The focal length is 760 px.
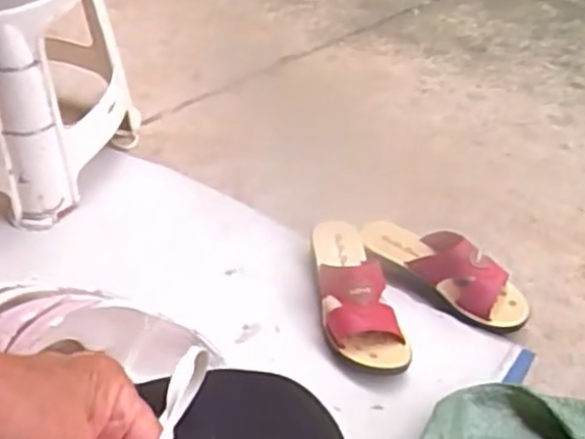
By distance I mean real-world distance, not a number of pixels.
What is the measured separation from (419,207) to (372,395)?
32.1 centimetres

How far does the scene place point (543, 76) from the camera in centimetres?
138.4

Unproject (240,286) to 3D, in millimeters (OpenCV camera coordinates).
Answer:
(-65, 84, 949)

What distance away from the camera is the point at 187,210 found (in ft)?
3.436

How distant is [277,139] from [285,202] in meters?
0.166

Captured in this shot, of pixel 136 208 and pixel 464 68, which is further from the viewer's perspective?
pixel 464 68

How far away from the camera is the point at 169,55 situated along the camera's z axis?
4.398ft

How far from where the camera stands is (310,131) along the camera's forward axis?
48.20 inches

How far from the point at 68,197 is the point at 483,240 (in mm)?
564

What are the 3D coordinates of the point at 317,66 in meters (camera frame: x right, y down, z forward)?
(0.046, -0.276, 1.376)

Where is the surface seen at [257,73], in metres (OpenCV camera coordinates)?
(-0.061, -0.256, 1.334)

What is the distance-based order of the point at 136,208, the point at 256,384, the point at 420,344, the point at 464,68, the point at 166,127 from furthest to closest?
the point at 464,68
the point at 166,127
the point at 136,208
the point at 420,344
the point at 256,384

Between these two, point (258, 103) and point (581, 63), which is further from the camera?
point (581, 63)

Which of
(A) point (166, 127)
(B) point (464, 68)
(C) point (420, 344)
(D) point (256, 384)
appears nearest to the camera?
(D) point (256, 384)

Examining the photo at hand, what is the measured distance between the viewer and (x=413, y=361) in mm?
863

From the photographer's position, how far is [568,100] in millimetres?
1332

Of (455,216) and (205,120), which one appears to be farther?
(205,120)

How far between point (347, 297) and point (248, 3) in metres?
0.866

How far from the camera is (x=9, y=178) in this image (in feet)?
3.138

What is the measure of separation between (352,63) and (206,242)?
0.536m

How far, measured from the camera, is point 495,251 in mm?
1022

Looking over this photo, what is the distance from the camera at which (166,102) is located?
1255 mm

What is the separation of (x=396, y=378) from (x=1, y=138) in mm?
553
